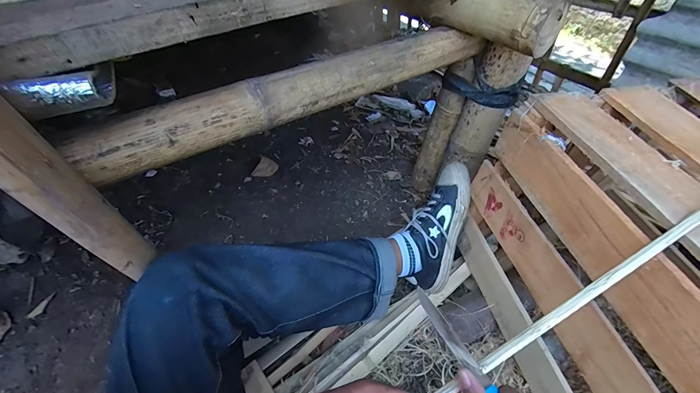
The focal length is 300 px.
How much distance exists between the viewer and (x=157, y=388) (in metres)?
0.330

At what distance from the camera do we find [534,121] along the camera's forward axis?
16.80 inches

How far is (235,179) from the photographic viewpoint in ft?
2.824

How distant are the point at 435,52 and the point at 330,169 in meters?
0.489

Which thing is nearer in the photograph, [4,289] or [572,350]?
[572,350]

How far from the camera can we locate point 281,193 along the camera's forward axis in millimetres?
822

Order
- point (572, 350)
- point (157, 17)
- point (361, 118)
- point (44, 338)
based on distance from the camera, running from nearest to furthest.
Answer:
point (157, 17)
point (572, 350)
point (44, 338)
point (361, 118)

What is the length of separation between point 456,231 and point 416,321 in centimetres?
19.8

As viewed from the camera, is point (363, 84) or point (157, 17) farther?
point (363, 84)

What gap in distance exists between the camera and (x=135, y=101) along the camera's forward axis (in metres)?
0.324

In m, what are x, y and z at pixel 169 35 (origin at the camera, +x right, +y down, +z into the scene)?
(-0.162, -0.145, 0.271)

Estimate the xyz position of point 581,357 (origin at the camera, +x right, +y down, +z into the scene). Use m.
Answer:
(0.310, 0.216, 0.404)

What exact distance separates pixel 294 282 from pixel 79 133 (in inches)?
12.15

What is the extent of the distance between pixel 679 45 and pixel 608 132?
0.718 m

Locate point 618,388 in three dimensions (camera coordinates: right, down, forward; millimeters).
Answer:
(321, 230, 361)

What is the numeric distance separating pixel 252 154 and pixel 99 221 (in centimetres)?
64.1

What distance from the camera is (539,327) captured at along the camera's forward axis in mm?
262

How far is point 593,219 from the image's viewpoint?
357 mm

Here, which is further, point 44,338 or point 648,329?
point 44,338

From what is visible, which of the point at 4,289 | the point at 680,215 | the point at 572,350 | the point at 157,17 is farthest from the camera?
the point at 4,289

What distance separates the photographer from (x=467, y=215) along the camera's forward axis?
597 millimetres

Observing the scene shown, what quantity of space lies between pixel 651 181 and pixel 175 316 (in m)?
0.543

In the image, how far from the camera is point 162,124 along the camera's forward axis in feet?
1.096
